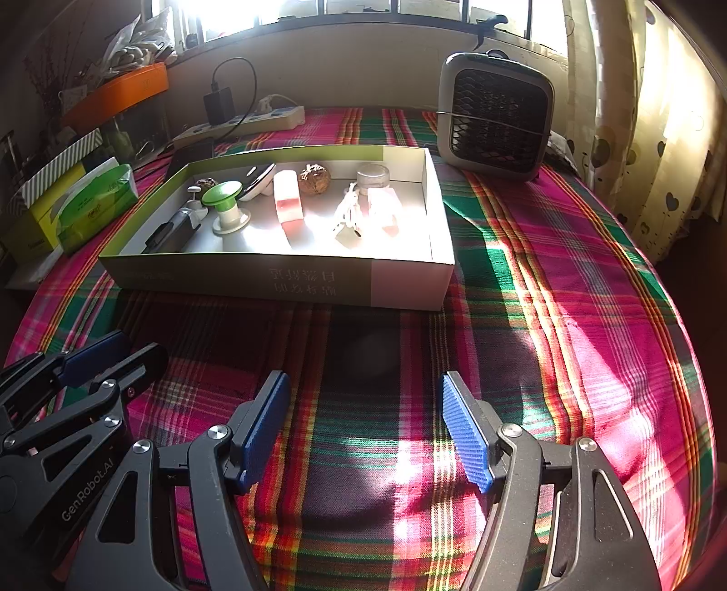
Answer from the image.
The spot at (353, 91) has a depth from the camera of 44 cm.
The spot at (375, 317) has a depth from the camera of 15 cm.
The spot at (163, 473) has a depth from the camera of 5 cm.
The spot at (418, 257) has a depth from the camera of 17 cm.
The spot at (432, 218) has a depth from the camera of 17 cm.
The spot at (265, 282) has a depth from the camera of 14 cm.
